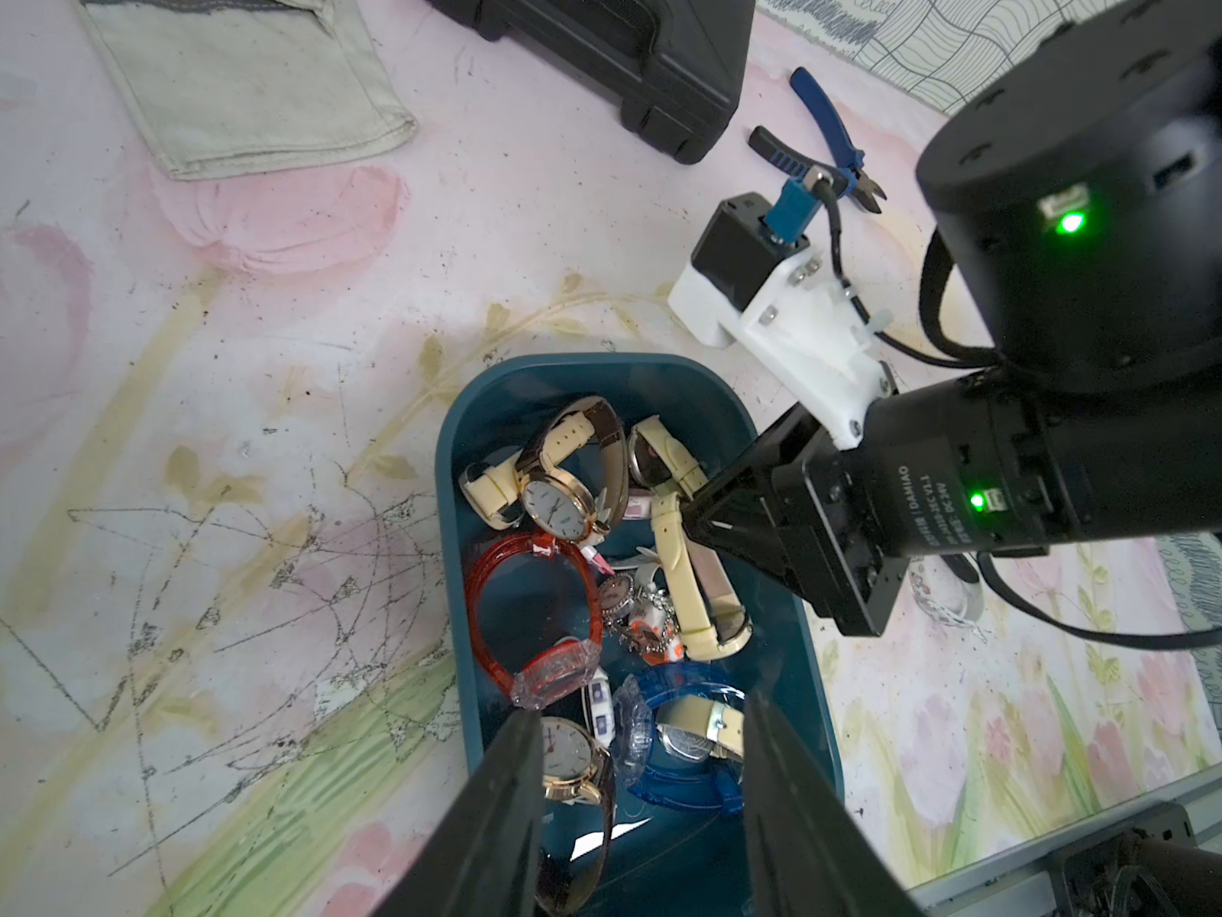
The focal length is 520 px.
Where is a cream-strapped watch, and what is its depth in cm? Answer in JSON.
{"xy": [667, 472], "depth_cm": 28.7}
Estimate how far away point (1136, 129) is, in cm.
9.1
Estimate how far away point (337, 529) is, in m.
0.237
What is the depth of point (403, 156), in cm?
30.3
